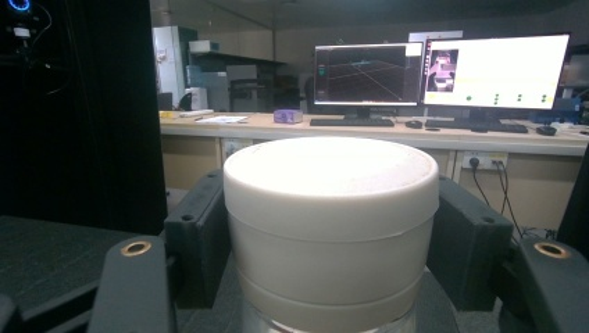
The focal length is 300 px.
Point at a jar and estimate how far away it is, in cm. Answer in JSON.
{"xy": [331, 222], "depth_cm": 5.8}
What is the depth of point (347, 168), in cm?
7.0
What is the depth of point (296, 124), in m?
1.670
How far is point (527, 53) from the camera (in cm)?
137.8
